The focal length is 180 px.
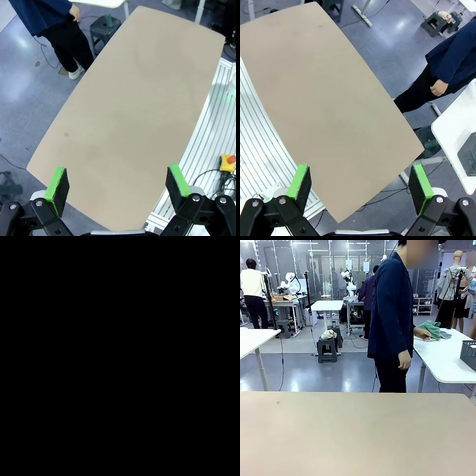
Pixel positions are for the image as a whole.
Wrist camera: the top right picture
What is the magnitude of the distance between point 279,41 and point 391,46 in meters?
1.891

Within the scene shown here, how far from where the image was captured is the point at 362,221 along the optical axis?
1524mm

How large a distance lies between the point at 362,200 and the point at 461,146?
0.771 metres

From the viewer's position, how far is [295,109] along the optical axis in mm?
773

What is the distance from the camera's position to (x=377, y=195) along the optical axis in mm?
1658

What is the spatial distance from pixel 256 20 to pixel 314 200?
3.554 feet

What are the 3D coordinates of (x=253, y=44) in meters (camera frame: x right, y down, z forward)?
(-0.565, -0.404, 0.795)

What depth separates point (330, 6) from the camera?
7.055 ft

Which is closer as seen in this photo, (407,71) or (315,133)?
(315,133)

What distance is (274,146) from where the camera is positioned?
0.820 meters

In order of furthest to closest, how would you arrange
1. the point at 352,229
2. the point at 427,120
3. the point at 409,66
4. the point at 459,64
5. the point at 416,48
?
the point at 416,48
the point at 409,66
the point at 427,120
the point at 352,229
the point at 459,64

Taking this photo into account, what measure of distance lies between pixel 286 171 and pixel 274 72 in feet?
1.608

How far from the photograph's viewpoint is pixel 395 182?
5.785 feet

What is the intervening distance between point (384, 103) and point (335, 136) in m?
0.324

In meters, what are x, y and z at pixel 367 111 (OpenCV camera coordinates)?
(0.050, -0.031, 0.890)

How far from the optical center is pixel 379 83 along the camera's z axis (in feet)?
3.177

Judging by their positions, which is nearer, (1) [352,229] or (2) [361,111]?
(2) [361,111]

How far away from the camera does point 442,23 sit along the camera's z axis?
258.6cm

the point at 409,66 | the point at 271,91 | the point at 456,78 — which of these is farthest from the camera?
the point at 409,66

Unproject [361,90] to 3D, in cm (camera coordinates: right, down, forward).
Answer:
(1.7, -14.4, 91.6)

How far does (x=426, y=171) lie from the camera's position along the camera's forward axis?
6.336ft

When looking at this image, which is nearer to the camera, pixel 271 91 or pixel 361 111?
pixel 271 91

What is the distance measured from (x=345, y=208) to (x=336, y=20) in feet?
7.522
